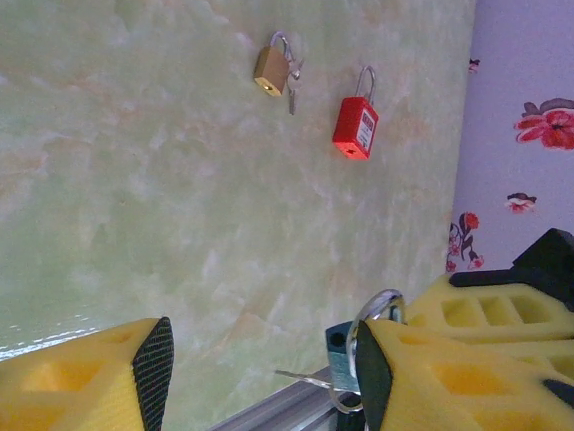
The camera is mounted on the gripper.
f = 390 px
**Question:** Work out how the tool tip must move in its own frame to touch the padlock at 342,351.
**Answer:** 2.3 centimeters right, 2.6 centimeters down, 1.0 centimeters forward

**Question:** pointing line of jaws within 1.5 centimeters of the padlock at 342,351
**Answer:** nope

